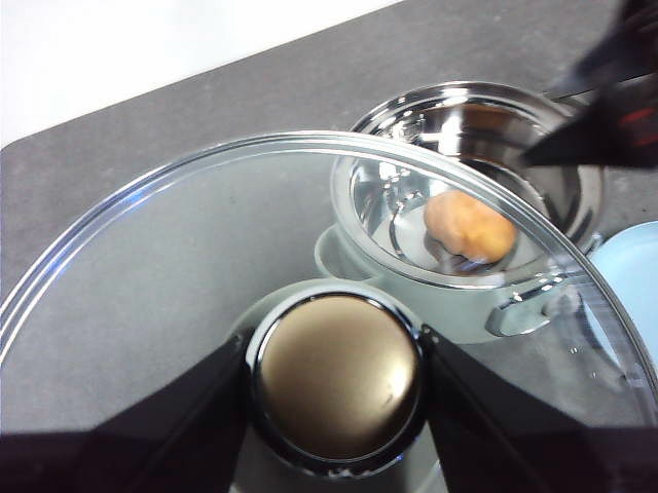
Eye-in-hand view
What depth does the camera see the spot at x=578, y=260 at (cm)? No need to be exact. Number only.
17

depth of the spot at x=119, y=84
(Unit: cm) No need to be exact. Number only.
76

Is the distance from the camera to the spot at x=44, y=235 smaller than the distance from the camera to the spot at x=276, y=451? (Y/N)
N

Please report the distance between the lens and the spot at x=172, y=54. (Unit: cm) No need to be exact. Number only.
75

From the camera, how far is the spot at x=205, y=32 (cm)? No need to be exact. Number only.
74

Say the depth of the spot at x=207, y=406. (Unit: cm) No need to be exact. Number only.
9

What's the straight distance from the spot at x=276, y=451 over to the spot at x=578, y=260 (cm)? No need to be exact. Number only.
12

